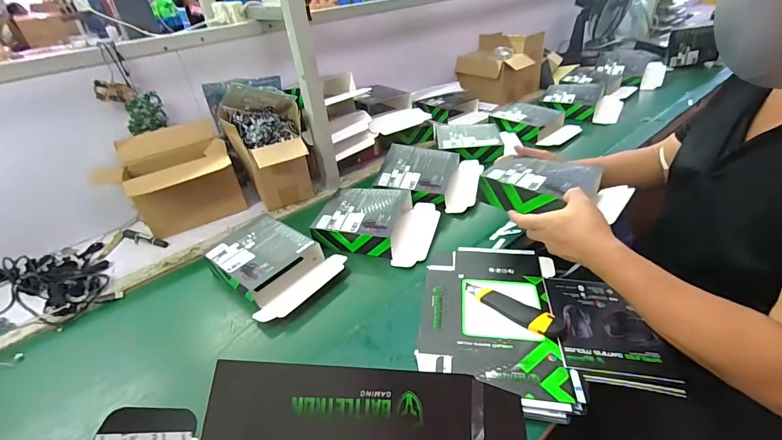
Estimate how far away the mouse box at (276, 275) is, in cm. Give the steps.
Endpoints: (258, 322), (340, 254)
True size ≈ 21.3 cm
Size in pixels = √((340 - 258)² + (322 - 254)²) = 107 px
Focal length ≈ 370 px
Distance = focal length · true size / size in pixels = 370 · 21.3 / 107 = 73.7 cm
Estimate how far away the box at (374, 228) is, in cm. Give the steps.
Endpoints: (321, 209), (433, 239)
True size ≈ 25.5 cm
Size in pixels = √((433 - 321)² + (239 - 209)²) = 116 px
Distance = focal length · true size / size in pixels = 370 · 25.5 / 116 = 81.3 cm
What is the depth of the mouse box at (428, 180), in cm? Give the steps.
Endpoints: (384, 159), (476, 194)
True size ≈ 25.2 cm
Size in pixels = √((476 - 384)² + (194 - 159)²) = 98 px
Distance = focal length · true size / size in pixels = 370 · 25.2 / 98 = 95.1 cm
